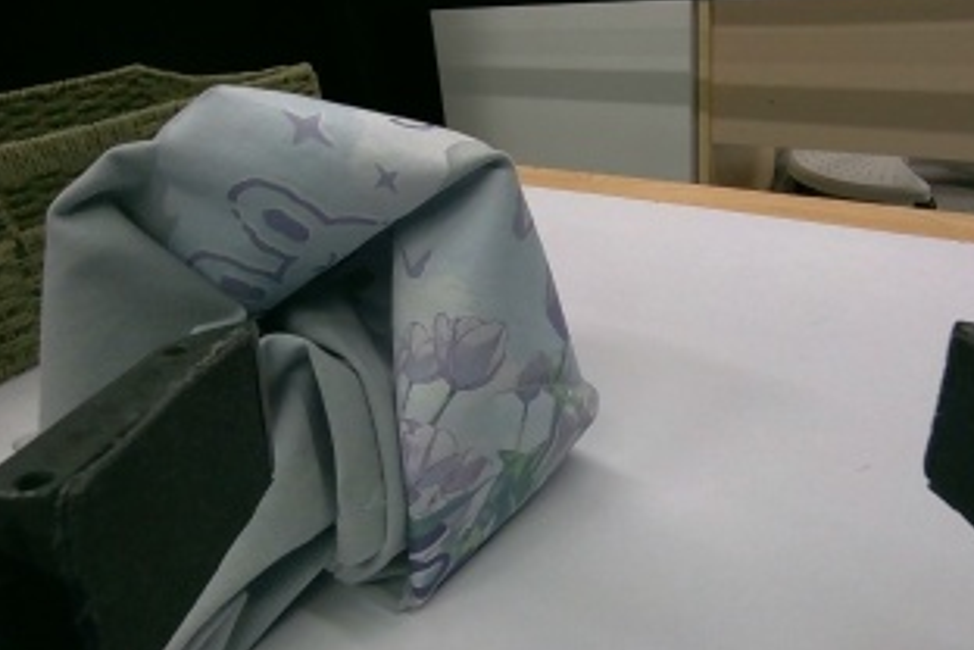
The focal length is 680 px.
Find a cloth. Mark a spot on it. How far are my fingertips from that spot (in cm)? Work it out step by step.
Where the fingertips would meet: pixel (588, 351), depth ≈ 11.2 cm
Cloth: pixel (323, 217), depth ≈ 19.6 cm
Forward = object depth - fingertip depth = 19.6 - 11.2 = 8.4 cm
Right of the fingertips ≈ -7.0 cm
Down from the fingertips ≈ -3.3 cm
Total distance = √(forward² + right² + down²) = √(8.4² + (-7.0)² + (-3.3)²) = 11.4 cm
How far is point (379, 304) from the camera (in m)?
0.225
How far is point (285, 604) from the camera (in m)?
0.220
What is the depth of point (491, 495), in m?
0.228
